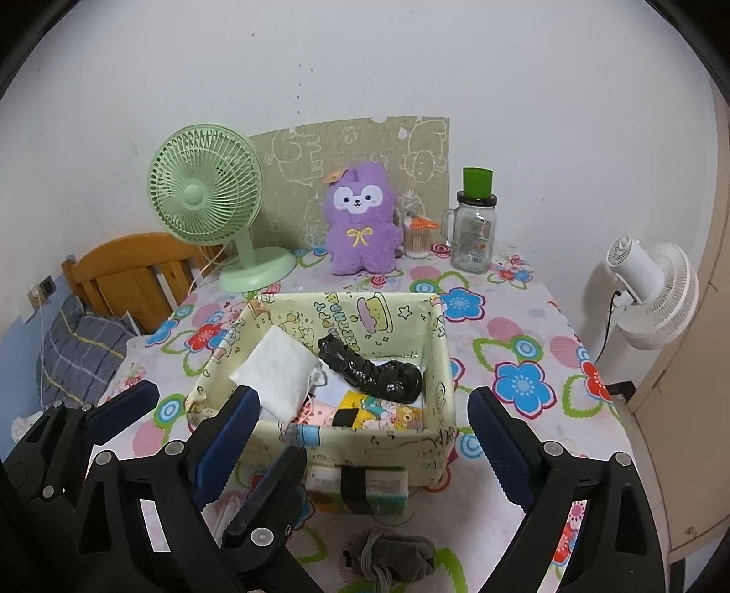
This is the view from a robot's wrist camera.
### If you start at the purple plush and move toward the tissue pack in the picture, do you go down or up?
Down.

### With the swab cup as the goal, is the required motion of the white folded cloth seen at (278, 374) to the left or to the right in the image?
Right.

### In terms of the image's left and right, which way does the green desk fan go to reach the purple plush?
Right.

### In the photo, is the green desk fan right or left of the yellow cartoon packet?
Left.

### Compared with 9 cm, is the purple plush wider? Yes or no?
Yes.

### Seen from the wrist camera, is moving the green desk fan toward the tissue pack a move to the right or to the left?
Right.

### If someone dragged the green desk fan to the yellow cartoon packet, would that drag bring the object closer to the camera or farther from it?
Closer.

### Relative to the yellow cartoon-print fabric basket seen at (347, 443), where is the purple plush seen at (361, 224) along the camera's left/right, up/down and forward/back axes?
Right by 0.6 cm / up by 23.4 cm / forward by 31.7 cm.

